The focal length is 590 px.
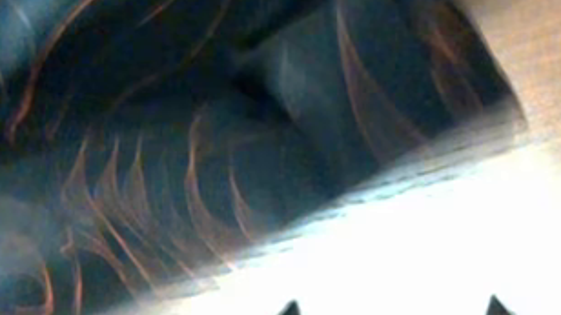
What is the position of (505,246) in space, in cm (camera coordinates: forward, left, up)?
(22.2, -8.8, -3.5)

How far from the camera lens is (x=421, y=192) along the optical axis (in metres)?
0.222

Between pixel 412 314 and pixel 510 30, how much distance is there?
0.125 meters

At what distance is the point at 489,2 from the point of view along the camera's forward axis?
0.614 feet

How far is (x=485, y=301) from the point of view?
9.25 inches

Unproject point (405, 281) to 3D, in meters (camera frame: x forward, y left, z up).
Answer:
(0.240, -0.051, -0.051)

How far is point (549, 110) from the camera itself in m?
0.197

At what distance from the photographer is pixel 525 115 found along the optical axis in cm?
19.9

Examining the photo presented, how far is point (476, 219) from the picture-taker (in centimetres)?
22.1

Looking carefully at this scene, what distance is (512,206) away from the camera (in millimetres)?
215

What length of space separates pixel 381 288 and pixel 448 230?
0.039 m

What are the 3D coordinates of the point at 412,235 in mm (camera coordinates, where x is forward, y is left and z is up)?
(230, -52, -31)

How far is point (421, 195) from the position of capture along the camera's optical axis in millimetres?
223

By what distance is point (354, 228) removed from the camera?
23.5 cm
